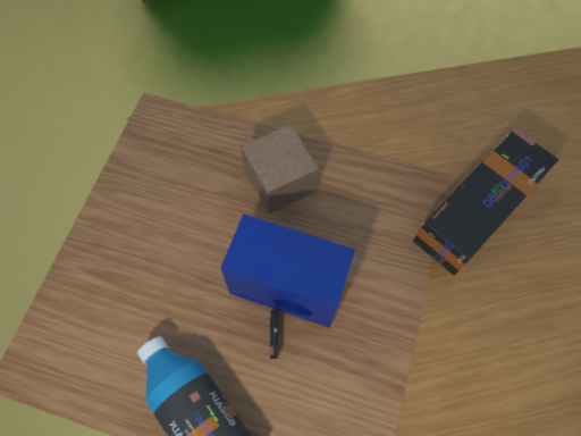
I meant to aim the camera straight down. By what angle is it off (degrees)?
24 degrees

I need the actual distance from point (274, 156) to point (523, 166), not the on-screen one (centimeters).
30.2 cm

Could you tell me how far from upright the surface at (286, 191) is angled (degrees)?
0 degrees

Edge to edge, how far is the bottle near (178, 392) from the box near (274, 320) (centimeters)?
6.4 cm

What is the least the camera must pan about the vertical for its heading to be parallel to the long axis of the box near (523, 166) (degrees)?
43 degrees

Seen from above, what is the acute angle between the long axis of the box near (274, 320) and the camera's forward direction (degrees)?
1 degree

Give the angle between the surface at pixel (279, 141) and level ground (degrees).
0 degrees

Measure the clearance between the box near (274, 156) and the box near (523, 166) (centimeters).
13.8 cm

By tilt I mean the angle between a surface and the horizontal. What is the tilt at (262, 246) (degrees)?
0 degrees

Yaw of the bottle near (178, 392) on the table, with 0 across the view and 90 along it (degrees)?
52 degrees

